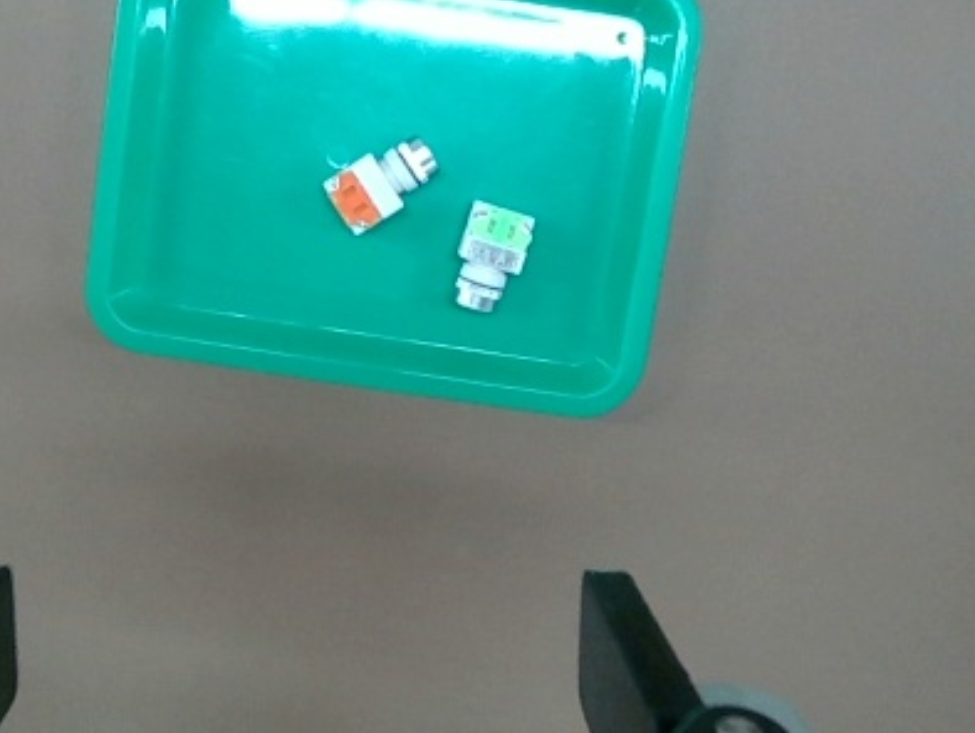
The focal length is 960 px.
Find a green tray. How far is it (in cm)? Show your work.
Position in the image: (285, 45)
Opposite edges: (107, 118), (671, 199)
Size in the image = √((671 - 107)² + (199 - 118)²) = 570 px
Physical size ≈ 32.9 cm
Depth = focal length · physical size / size in the image = 960 · 32.9 / 570 = 55.4 cm
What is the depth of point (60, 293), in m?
0.596
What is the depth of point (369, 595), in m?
0.607
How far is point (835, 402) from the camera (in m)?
0.587
